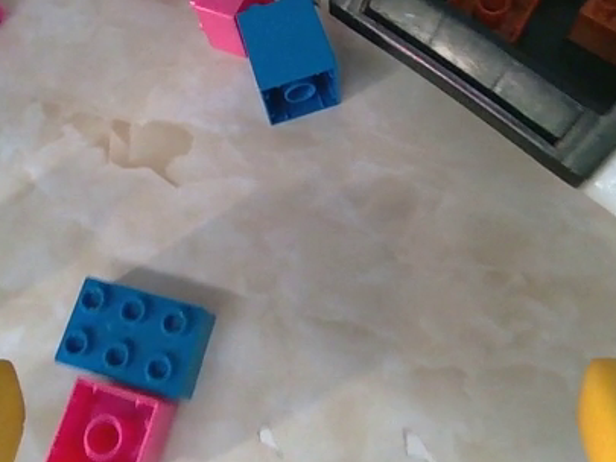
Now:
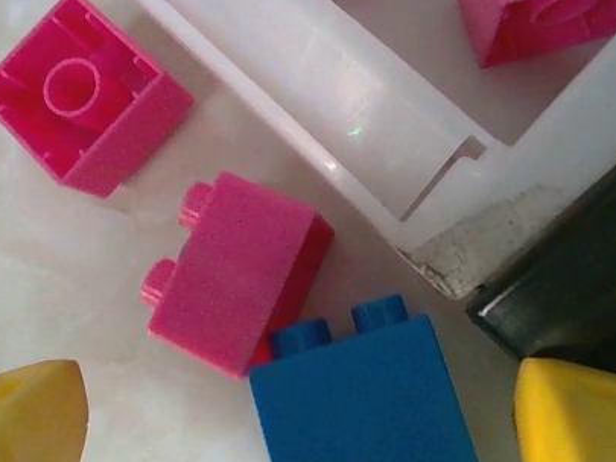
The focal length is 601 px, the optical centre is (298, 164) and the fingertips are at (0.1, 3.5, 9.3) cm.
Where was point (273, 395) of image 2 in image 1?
[245, 22]
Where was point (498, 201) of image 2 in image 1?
out of view
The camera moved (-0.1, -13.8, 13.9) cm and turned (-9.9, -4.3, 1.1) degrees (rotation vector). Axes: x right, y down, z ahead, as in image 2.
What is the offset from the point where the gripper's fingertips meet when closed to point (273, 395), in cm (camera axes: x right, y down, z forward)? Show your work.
In image 1: (245, 22)
Lens distortion: small
Without the rotation = (245, 22) rotated by (9.9, 4.3, -1.1) degrees = (285, -92)
Disparity in y = -92 - 395 = -487 px
Pixels from centre = -92 - 164 = -256 px
Depth = (focal length · move down - pixels from centre · move ahead) / disparity = (601 · (-13.8) - (-256) · 13.9) / (-487) = (-8293.8 - (-3558.4)) / (-487) = -4735.4 / (-487) = 9.7 cm
Right of the camera = (x - centre x) · depth / focal length = (273 - 298) · 9.7 / 601 = -0.4 cm
Down from the camera = (y - centre y) · depth / focal length = (395 - 164) · 9.7 / 601 = 3.7 cm
Offset = (right, down, depth) - fingertips = (-0.4, 3.7, 9.7) - (0.1, 3.5, 9.3) = (-0.5, 0.2, 0.4) cm
Is that point where the fingertips would close? yes
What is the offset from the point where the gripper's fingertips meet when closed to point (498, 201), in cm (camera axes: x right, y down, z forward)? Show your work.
In image 1: out of view, so can't triangulate
Depth ≈ 8.6 cm
Right of the camera = (x - centre x) · depth / focal length = (498 - 298) · 8.6 / 601 = 2.9 cm
Down from the camera = (y - centre y) · depth / focal length = (201 - 164) · 8.6 / 601 = 0.5 cm
Offset = (right, down, depth) - fingertips = (2.9, 0.5, 8.6) - (0.1, 3.5, 9.3) = (2.8, -3.0, -0.7) cm
Is that point where the fingertips would close? no
